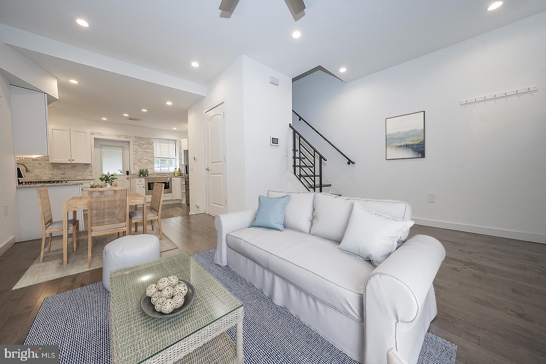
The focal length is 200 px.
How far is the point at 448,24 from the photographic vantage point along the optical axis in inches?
107

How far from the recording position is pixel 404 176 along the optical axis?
3715 millimetres

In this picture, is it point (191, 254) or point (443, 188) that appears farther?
point (443, 188)

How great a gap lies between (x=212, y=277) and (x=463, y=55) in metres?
4.54

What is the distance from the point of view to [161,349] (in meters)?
0.78

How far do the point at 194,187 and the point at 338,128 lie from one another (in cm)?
375

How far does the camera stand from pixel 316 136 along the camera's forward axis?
4.99 meters

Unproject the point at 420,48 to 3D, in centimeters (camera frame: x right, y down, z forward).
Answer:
(236, -214, 323)

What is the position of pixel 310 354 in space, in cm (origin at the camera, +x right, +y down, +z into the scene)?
(21, 99, 116)

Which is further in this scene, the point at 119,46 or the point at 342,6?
the point at 119,46

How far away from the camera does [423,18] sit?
2.60m

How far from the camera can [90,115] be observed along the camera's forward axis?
560 centimetres

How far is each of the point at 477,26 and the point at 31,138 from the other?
6.77 metres

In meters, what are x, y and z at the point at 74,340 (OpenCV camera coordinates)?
(-1.20, 0.96, 1.22)

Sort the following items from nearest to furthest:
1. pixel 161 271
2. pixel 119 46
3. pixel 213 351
1. pixel 213 351
2. pixel 161 271
3. pixel 119 46

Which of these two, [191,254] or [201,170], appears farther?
[201,170]

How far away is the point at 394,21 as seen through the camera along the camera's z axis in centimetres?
263

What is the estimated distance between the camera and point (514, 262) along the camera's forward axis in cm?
214

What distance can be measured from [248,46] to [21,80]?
10.7 ft

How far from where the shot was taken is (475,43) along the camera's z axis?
2.98 m

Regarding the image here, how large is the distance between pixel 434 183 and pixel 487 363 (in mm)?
3008

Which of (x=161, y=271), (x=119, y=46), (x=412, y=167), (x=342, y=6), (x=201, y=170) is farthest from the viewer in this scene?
(x=201, y=170)

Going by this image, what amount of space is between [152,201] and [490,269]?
452cm
